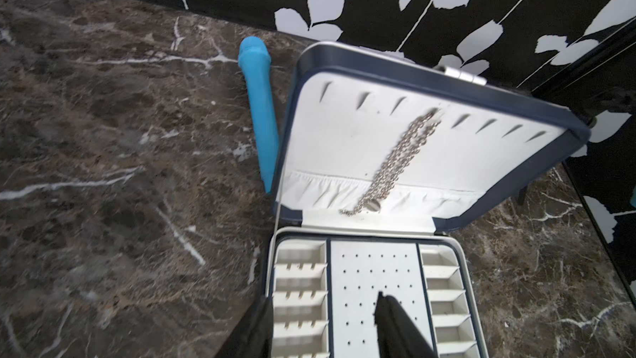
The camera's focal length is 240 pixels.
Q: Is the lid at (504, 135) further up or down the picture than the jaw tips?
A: Up.
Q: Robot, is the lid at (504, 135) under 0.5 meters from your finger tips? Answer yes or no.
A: Yes.
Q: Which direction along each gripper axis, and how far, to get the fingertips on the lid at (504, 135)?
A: 0.152 meters right / 0.022 meters up / 0.130 meters forward.
